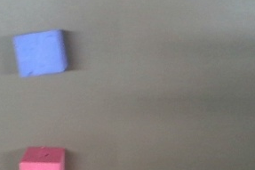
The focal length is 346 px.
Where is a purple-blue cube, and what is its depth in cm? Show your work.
Location: (38, 53)
Edges: (16, 57), (65, 50)
Span in pixels = √((65 − 16)² + (57 − 50)²) = 49 px
Actual span ≈ 6.9 cm
Depth = focal length × actual span / span in pixels = 346 × 6.9 / 49 = 48.7 cm
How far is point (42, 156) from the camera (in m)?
0.530
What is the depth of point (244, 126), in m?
0.572
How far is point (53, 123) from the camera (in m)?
0.560
